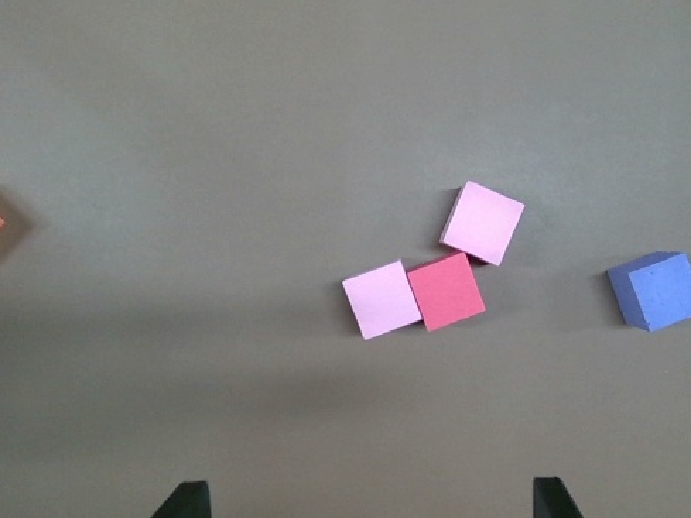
red block (x, y) ... (445, 291)
vertical TCP jog to the purple block seen at (657, 291) in wrist frame ... 1.5 centimetres up
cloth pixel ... Not visible
